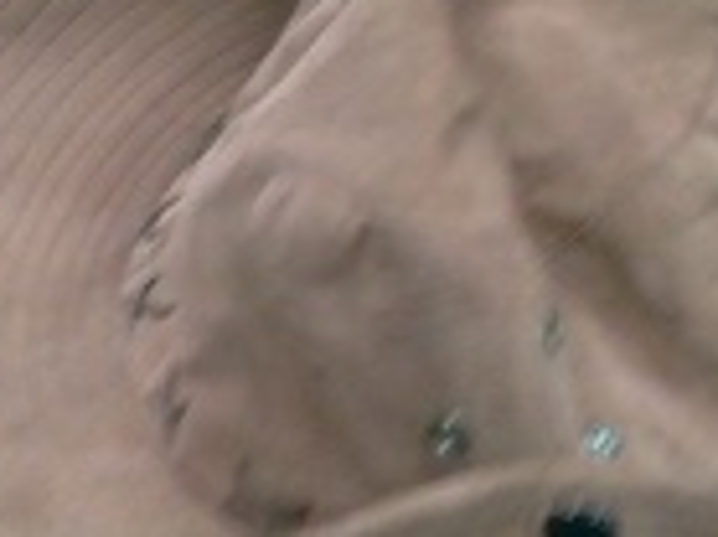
- Depth estimate for the hat at (493, 276), please.
- 0.217 meters
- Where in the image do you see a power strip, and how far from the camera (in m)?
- I don't see any power strip in this image.
